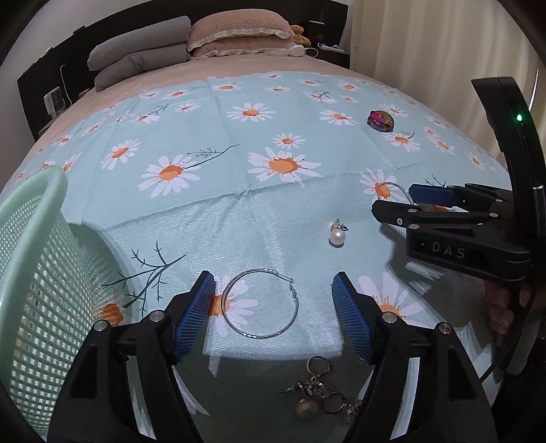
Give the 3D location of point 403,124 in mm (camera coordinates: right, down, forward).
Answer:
(233, -172, 291)

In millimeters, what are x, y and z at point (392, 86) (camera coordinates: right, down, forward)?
(794, -900, 1009)

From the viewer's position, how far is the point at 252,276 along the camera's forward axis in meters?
0.119

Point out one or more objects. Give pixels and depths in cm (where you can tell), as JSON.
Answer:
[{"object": "daisy-print cloth", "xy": [273, 112], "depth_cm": 26.5}, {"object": "pearl earring", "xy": [336, 236], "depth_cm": 14.0}, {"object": "mint-green perforated basket", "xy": [34, 272]}]

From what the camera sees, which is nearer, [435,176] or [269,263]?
[269,263]

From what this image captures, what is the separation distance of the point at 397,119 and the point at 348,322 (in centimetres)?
37.8

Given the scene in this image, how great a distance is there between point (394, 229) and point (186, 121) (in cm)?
26.9

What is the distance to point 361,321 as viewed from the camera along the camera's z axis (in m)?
0.072

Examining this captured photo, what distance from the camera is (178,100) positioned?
0.303 metres

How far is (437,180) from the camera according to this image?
0.197 m

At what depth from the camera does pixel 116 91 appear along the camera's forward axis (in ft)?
1.710

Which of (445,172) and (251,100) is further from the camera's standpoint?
(251,100)

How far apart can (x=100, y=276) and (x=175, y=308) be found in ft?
0.279

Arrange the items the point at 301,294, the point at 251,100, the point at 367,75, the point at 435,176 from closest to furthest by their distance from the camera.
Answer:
the point at 301,294
the point at 435,176
the point at 251,100
the point at 367,75

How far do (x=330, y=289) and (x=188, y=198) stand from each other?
121mm

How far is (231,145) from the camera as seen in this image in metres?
0.204

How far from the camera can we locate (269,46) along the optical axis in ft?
3.138

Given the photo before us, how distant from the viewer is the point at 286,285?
0.382 feet
